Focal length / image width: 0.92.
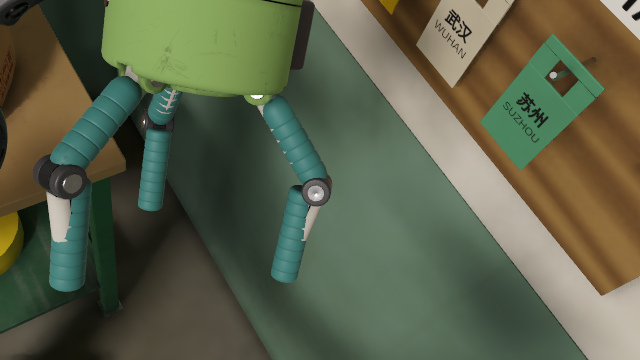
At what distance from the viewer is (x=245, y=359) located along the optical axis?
1.76 m

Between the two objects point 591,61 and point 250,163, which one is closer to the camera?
point 591,61

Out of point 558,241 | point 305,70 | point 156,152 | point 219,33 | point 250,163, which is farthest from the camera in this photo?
point 250,163

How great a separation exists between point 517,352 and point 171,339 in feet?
3.85

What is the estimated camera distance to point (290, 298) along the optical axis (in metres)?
1.47

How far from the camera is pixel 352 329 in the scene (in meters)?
1.24

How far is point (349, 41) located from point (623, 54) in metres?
0.43

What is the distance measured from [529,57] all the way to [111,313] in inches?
58.01

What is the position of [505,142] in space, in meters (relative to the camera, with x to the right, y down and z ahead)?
(0.199, -0.040, 0.632)

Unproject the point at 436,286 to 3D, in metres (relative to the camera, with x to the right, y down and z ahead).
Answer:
(0.185, 0.169, 0.933)

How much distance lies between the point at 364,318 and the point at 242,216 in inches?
19.39

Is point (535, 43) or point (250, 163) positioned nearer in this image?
point (535, 43)

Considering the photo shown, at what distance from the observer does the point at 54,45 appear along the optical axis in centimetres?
112.4

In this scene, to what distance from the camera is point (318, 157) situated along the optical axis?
0.28 m

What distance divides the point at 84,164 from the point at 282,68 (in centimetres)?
9.0

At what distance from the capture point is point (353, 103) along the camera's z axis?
3.063 feet

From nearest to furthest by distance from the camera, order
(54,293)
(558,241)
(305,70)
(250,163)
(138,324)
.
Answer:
(558,241)
(305,70)
(250,163)
(54,293)
(138,324)

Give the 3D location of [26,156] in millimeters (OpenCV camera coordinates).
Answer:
(-496, -40, 995)

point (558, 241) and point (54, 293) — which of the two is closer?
point (558, 241)

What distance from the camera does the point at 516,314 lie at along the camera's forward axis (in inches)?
31.62

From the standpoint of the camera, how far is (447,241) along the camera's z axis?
2.847 feet

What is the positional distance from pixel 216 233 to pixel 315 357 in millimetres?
504

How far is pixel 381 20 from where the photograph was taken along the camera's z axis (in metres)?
0.79
